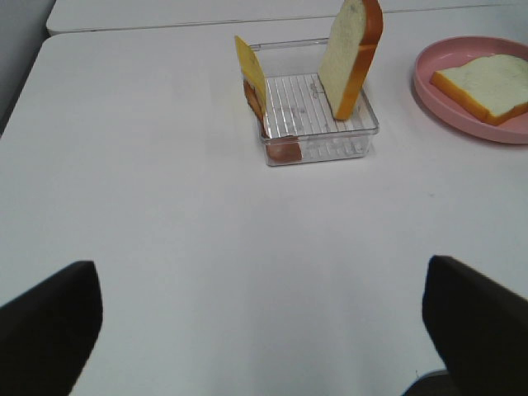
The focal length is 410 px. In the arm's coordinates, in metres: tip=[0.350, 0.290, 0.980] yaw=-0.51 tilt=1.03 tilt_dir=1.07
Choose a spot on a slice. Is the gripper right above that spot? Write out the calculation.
Slice: pixel (356, 29)
Spot straight below the gripper: below the image
Offset right in the image: about 0.109 m
Offset up in the image: about 0.373 m
Image right, in the arm's axes = (cos(yaw), sin(yaw)) = (cos(-0.51), sin(-0.51)) = (0.873, -0.488)
Image up, in the arm's axes = (-sin(yaw), cos(yaw)) = (0.488, 0.873)
Move = offset right * image right + offset up * image up = 0.109 * (0.873, -0.488) + 0.373 * (0.488, 0.873) = (0.277, 0.272) m
Target = tip + move = (0.350, 0.290) + (0.277, 0.272) = (0.627, 0.562) m
Length of the move = sqrt(0.277^2 + 0.272^2) = 0.388 m
Lined up (within 0.02 m)? 0.388 >= 0.02, so no
